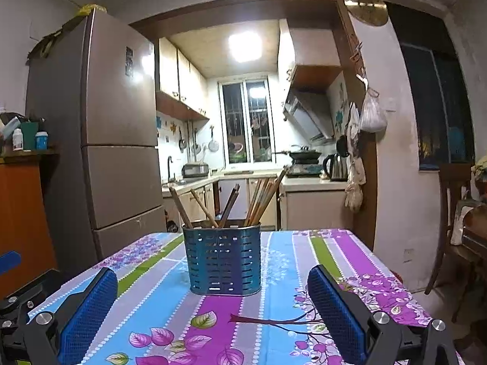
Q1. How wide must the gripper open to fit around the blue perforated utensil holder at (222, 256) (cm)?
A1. Roughly 14.2 cm.

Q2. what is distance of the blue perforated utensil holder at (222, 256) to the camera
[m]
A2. Roughly 0.433 m.

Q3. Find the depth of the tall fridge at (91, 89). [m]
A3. Looks like 0.834 m.

